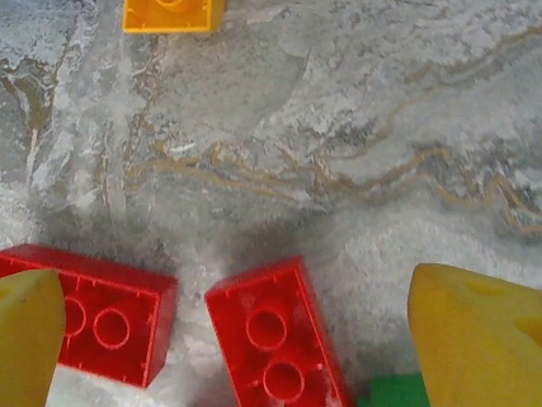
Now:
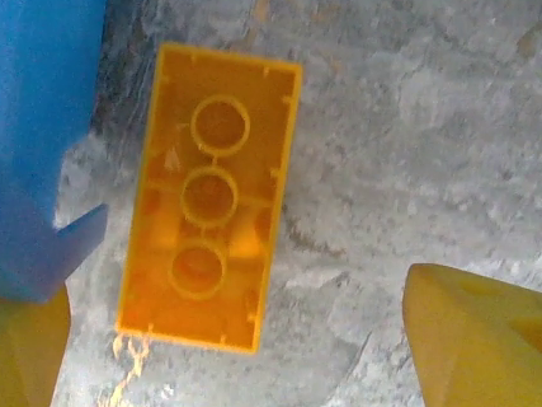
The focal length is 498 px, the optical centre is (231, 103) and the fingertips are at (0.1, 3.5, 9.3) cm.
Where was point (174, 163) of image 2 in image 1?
out of view
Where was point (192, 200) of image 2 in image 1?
out of view
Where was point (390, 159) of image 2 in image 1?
out of view
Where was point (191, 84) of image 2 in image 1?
out of view
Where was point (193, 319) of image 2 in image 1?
[170, 18]
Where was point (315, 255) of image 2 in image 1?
out of view
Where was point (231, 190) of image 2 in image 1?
out of view
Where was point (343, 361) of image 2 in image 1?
[295, 70]
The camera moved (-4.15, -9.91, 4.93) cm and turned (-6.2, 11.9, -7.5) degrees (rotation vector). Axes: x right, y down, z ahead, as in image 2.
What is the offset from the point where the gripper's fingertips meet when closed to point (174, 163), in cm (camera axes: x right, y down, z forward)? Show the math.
Same point in image 1: out of view, so can't triangulate
Estimated depth ≈ 11.0 cm
Right of the camera = (x - centre x) × depth / focal length = (174 - 231) × 11.0 / 498 = -1.3 cm
Down from the camera = (y - centre y) × depth / focal length = (163 - 103) × 11.0 / 498 = 1.3 cm
From the fingertips = (right, down, depth) - fingertips = (-1.3, 1.3, 11.0) - (0.1, 3.5, 9.3) = (-1.4, -2.2, 1.7) cm
Between the fingers? no
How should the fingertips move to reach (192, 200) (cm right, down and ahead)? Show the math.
Same point in image 1: out of view, so can't triangulate
Estimated depth ≈ 11.0 cm
Right of the camera = (x - centre x) × depth / focal length = (192 - 231) × 11.0 / 498 = -0.9 cm
Down from the camera = (y - centre y) × depth / focal length = (200 - 103) × 11.0 / 498 = 2.1 cm
From the fingertips = (right, down, depth) - fingertips = (-0.9, 2.1, 11.0) - (0.1, 3.5, 9.3) = (-1.0, -1.4, 1.7) cm
Between the fingers? no
